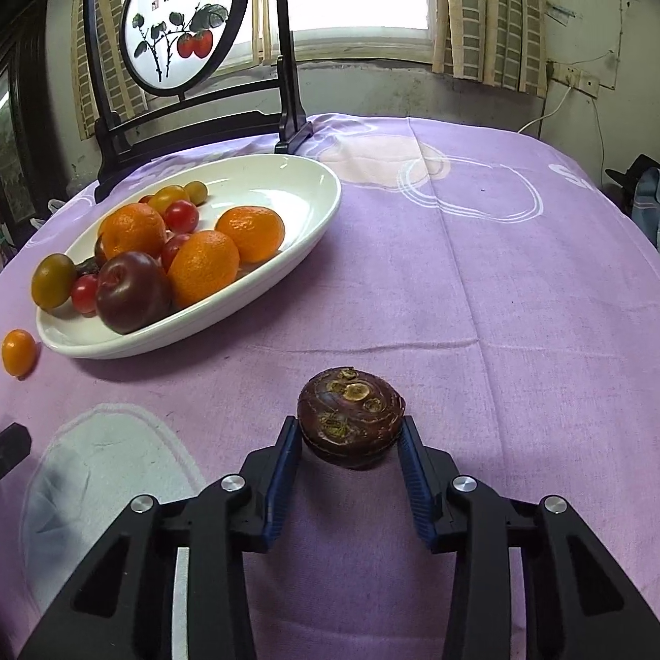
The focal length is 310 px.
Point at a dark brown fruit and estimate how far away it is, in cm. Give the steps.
Location: (349, 413)
Endpoints: (298, 400), (398, 435)
Size in the image = √((398 - 298)² + (435 - 400)²) = 106 px
Physical size ≈ 3.9 cm
Distance from the camera = focal length · physical size / size in the image = 310 · 3.9 / 106 = 11.4 cm
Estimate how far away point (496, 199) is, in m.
0.244
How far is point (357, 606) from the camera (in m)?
0.083
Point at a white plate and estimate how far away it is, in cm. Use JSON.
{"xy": [301, 189], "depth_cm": 23.3}
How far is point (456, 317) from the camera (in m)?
0.165
